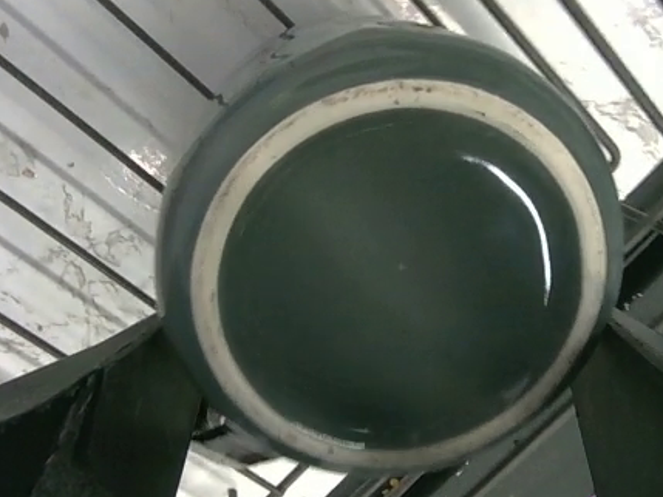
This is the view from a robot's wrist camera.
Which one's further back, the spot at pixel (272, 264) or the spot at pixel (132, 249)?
The spot at pixel (132, 249).
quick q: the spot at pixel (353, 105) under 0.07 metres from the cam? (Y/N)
N.
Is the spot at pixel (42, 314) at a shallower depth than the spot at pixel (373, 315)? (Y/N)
N.
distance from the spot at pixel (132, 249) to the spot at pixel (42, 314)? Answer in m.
0.038 metres.
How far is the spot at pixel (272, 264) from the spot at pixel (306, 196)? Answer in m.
0.012 metres.
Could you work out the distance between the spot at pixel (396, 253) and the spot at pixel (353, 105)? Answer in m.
0.024 metres.
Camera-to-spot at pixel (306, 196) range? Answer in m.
0.091 metres.
